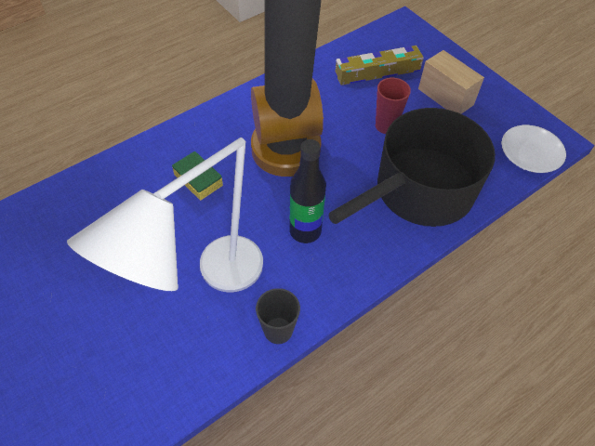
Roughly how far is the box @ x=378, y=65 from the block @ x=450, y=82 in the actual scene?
around 17 cm

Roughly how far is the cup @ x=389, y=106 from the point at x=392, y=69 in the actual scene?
around 20 cm

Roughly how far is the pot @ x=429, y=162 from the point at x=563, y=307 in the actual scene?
around 82 cm

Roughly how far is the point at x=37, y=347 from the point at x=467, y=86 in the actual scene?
around 94 cm

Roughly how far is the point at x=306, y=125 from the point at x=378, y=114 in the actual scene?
around 20 cm

